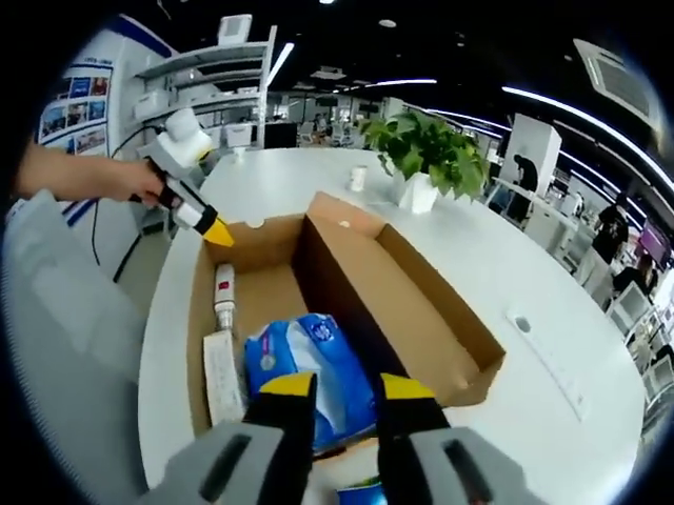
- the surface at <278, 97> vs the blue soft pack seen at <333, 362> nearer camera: the blue soft pack seen at <333, 362>
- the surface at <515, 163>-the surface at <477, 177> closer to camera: the surface at <477, 177>
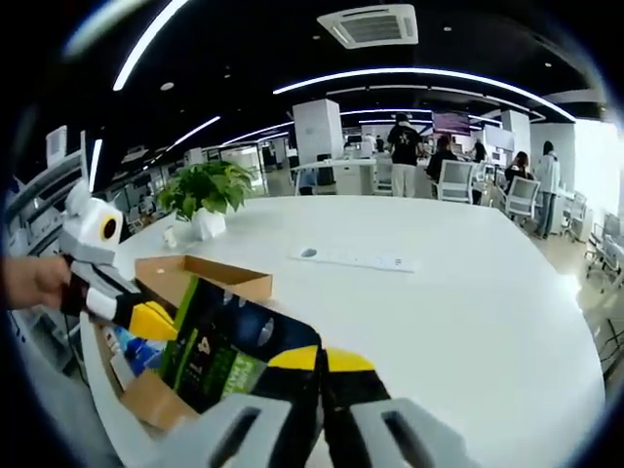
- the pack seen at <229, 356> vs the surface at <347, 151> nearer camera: the pack seen at <229, 356>
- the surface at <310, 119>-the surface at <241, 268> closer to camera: the surface at <241, 268>
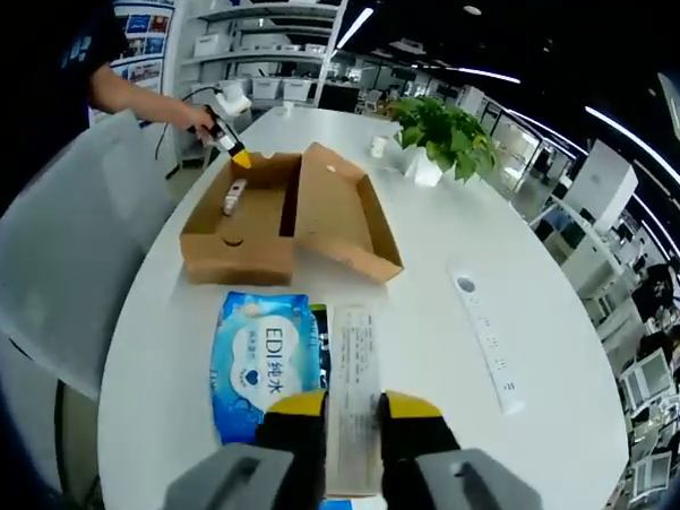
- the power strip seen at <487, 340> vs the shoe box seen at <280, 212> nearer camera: the power strip
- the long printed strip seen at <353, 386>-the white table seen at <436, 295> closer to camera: the long printed strip
